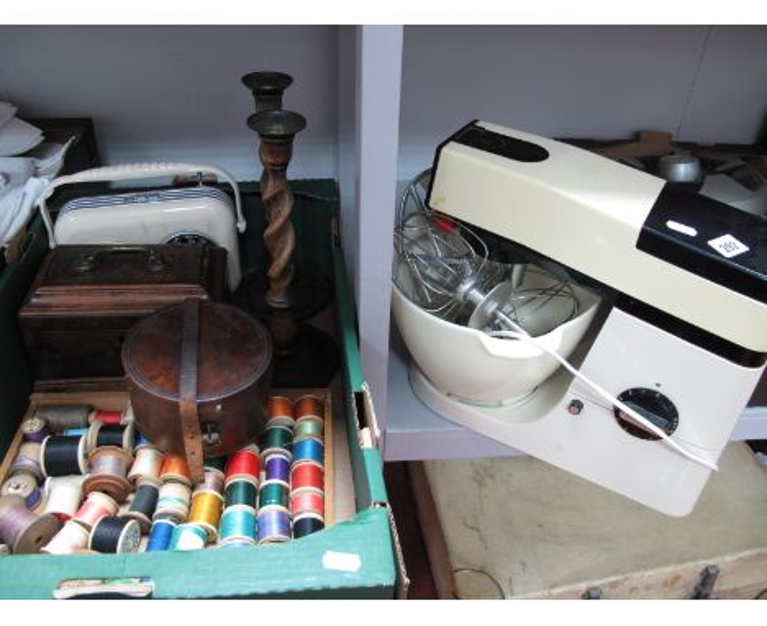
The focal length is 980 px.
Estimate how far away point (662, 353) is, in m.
0.96
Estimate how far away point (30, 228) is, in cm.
116.3
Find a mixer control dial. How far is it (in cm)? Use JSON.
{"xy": [648, 412], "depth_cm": 100.1}
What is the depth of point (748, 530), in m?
1.38
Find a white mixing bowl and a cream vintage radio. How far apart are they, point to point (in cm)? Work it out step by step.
White mixing bowl: at (485, 353), depth: about 99.8 cm
Cream vintage radio: at (149, 212), depth: about 118.0 cm
Offset across the image: about 41.7 cm
Depth offset = 118.0 - 99.8 = 18.2 cm
Distance = sqrt(offset across the image^2 + depth offset^2) = sqrt(41.7^2 + 18.2^2) = 45.5 cm
